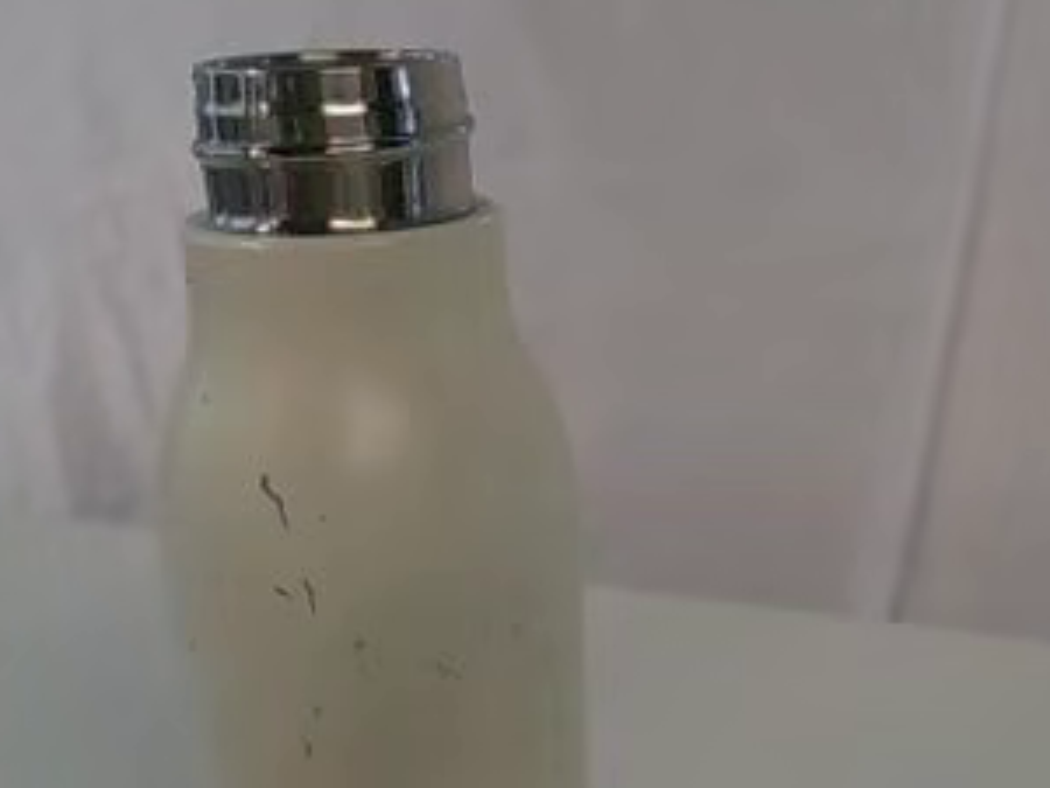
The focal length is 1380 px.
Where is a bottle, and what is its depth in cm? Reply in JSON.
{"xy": [365, 495], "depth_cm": 18.7}
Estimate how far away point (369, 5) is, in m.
0.566
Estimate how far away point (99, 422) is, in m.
0.692
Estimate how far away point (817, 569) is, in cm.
58.7
